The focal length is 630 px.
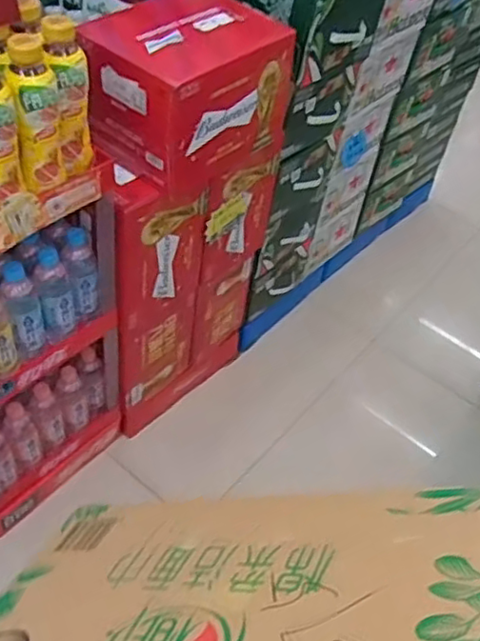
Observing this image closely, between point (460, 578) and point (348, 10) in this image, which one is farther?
point (348, 10)

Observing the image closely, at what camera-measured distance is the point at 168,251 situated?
3.891 feet

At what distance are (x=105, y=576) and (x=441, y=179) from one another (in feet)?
6.784

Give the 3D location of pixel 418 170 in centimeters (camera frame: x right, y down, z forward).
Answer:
(58.4, -49.2, 205.5)

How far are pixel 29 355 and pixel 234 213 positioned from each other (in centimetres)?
48.8

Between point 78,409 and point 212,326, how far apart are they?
0.372 metres

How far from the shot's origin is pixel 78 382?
1.307 metres

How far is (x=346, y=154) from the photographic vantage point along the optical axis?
5.164ft

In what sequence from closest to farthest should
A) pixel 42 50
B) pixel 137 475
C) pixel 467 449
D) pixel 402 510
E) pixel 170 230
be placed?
pixel 402 510
pixel 42 50
pixel 170 230
pixel 137 475
pixel 467 449

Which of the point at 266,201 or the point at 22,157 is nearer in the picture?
the point at 22,157

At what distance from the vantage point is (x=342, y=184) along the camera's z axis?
5.432 feet

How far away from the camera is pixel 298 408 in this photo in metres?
1.794

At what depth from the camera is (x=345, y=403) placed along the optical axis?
6.010 feet

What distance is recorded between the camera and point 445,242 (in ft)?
7.830

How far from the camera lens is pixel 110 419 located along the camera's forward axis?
1.434 meters

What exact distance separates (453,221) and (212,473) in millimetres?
1393

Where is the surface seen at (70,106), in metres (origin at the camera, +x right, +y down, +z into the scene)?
(-0.228, -0.290, 0.869)

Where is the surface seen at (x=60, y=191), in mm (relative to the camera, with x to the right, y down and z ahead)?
(-255, -183, 913)

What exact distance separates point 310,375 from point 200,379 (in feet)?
1.187

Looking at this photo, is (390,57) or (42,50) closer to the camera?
(42,50)

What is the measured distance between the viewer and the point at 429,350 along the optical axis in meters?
1.786

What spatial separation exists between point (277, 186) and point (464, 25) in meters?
0.783

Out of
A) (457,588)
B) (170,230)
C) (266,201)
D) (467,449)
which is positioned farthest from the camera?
(467,449)
